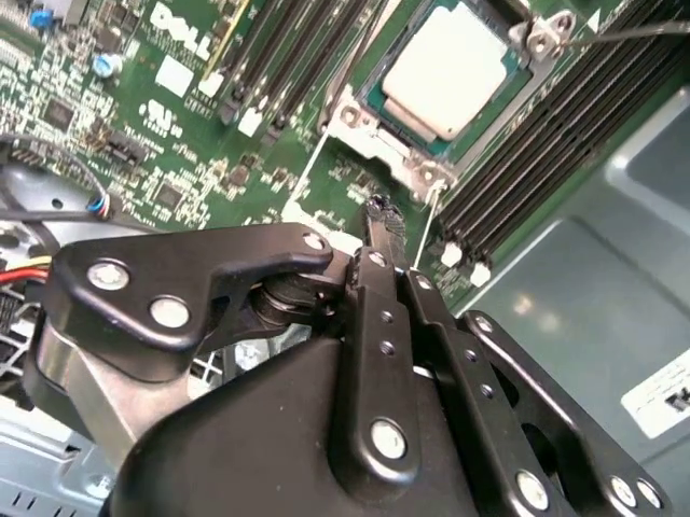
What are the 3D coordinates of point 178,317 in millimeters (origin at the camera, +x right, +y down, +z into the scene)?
(-27, 10, 70)

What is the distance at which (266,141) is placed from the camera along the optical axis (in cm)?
18.1

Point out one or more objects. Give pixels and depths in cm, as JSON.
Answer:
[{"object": "cpu cover", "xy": [377, 128], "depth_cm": 19.2}]

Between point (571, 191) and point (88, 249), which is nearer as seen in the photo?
point (88, 249)

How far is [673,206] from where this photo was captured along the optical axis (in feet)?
0.548

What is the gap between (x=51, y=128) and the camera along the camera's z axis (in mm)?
195

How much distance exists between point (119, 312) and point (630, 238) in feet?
0.618

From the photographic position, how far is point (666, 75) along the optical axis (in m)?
0.188

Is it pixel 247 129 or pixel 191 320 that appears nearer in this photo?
pixel 191 320

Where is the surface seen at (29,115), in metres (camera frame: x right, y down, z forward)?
(-0.143, -0.064, 0.192)

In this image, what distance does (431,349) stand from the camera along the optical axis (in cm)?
10.0

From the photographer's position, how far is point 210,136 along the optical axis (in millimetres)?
198

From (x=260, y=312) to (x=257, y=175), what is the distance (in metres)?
0.111

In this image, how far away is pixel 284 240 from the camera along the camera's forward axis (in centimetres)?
10.8

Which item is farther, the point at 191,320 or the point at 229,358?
the point at 229,358

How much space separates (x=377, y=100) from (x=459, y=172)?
0.054 m

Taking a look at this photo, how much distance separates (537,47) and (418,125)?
5.7 cm

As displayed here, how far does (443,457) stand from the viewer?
0.073 meters
